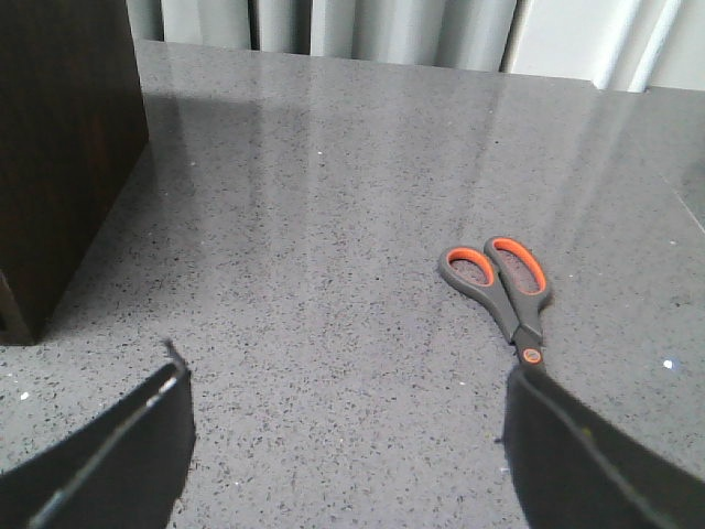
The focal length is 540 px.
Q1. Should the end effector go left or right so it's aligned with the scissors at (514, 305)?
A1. Right

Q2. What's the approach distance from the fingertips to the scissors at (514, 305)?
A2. 23.9 centimetres

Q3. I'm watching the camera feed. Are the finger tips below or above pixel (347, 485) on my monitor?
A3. Above

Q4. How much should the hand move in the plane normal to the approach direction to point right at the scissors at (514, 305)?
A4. Right: 11.3 centimetres; down: 9.5 centimetres

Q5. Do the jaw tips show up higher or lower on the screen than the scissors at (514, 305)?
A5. Lower

